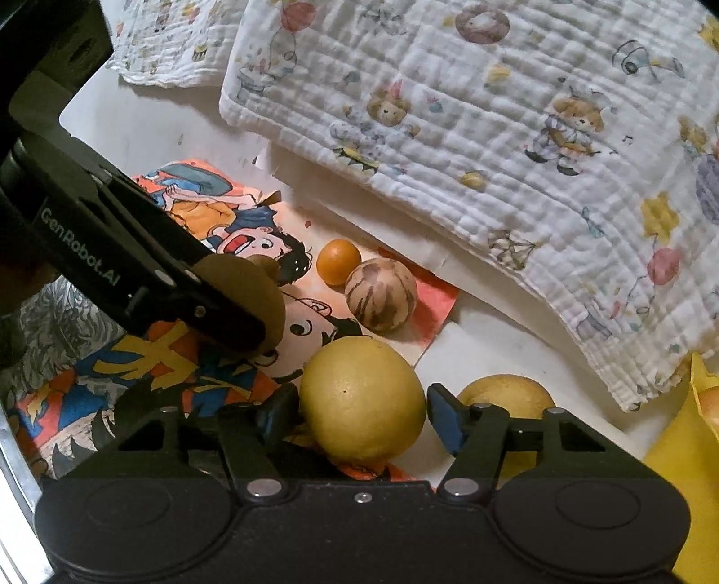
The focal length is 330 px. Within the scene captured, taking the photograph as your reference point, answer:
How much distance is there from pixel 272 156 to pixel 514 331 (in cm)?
25.7

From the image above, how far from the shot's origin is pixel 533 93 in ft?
0.51

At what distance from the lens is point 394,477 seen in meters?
0.15

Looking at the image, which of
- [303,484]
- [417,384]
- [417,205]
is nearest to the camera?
[303,484]

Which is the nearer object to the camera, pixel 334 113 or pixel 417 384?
pixel 417 384

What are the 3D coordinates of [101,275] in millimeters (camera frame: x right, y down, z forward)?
(-79, -10, 78)

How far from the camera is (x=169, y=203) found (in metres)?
0.28

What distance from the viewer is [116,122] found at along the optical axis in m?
0.46

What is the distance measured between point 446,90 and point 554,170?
0.09 m

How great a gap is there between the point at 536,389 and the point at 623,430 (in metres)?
0.17

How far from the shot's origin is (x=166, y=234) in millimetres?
178

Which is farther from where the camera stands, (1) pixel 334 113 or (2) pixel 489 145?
(1) pixel 334 113

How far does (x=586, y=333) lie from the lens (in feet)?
0.62

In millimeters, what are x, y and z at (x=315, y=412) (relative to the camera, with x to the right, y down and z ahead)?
(-18, 37, 118)

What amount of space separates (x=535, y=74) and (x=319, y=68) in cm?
15.0

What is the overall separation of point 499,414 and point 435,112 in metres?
0.19

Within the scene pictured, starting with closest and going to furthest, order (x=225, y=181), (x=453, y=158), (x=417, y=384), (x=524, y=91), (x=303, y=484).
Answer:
(x=303, y=484)
(x=417, y=384)
(x=524, y=91)
(x=453, y=158)
(x=225, y=181)

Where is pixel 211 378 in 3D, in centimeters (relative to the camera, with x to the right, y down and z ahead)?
(-8.0, 3.7, 16.2)

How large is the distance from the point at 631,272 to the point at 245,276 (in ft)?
0.75

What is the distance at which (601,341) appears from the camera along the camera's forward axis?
18.4 centimetres

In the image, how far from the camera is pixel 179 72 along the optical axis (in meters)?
0.28

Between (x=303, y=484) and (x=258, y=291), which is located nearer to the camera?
(x=303, y=484)

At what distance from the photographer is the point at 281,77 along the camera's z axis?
199 millimetres
